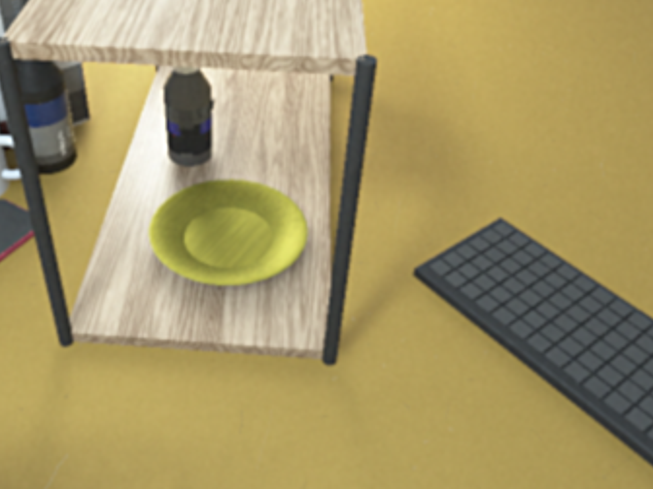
Looking through the camera, the bottle at (187,117) is about seventy-eight centimetres away.
Looking through the camera, the spot at (152,173) is about eighty-one centimetres away.
Looking through the camera, the plate at (228,231) is about seventy-five centimetres away.
Looking through the camera, the spot at (259,326) is about sixty-seven centimetres away.
Looking through the camera, the spot at (498,330) is about sixty-nine centimetres away.
Looking through the camera, the spot at (378,18) is about one hundred sixteen centimetres away.
The spot at (300,352) sits sixty-six centimetres from the camera.
Looking at the spot at (580,396) and the spot at (230,8), the one further back is the spot at (580,396).
